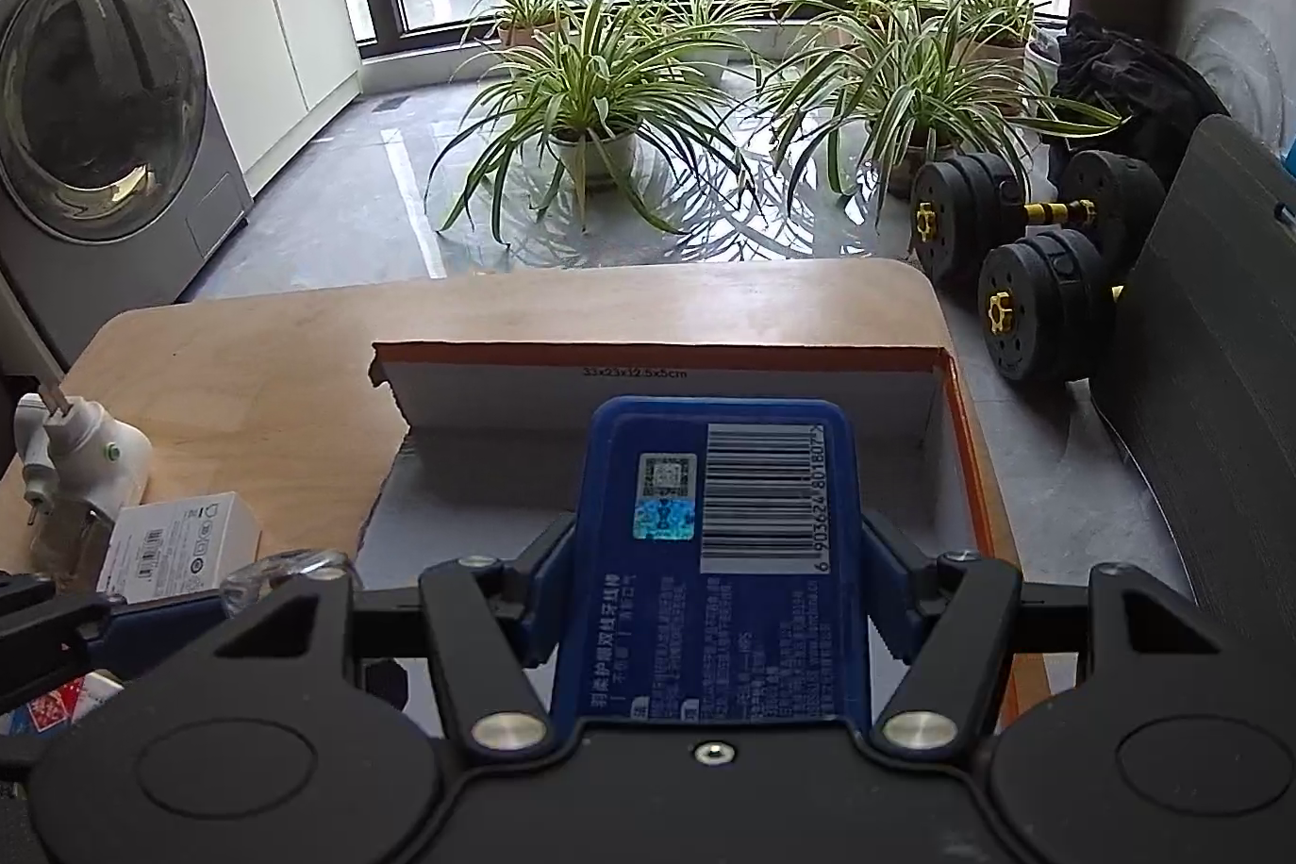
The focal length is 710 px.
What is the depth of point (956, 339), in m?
0.858
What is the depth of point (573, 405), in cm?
26.8
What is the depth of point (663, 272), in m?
0.364
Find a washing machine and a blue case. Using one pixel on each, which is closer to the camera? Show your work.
Washing machine: pixel (136, 181), depth ≈ 82.8 cm
Blue case: pixel (718, 534), depth ≈ 12.0 cm
Depths: 12.0 < 82.8
Closer: blue case
